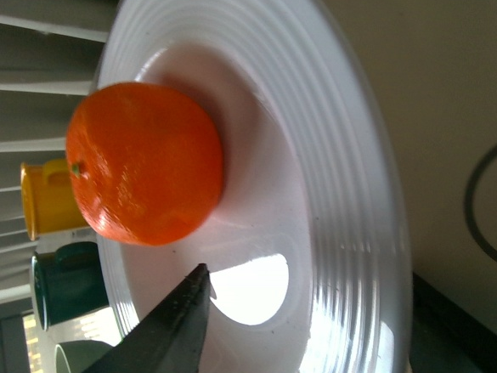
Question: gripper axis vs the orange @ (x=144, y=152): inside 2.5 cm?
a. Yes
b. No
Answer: b

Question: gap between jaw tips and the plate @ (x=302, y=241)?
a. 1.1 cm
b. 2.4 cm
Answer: b

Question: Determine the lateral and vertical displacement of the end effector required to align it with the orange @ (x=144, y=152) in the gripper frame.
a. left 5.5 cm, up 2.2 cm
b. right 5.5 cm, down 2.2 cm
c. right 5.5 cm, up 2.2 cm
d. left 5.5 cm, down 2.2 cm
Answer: a

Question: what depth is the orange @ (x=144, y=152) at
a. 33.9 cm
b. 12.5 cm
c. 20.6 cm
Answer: b

